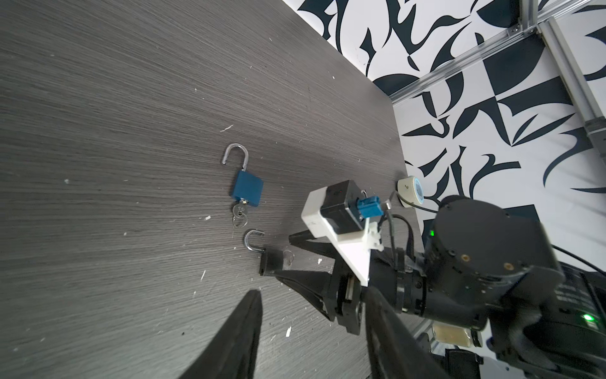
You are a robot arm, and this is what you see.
1. If you index the photo as a matrix with rows counted from the top, does the blue padlock near (248, 190) sit in an earlier row than the black padlock near (270, 262)?
A. yes B. no
A.
2. If this photo were flipped upside down, would the black padlock near (270, 262) appear below the blue padlock near (248, 190)?
A. yes B. no
B.
3. Coming at the black padlock near (270, 262) from the side nearest the gripper: is that from the left or right in the image?
A. right B. left
A.
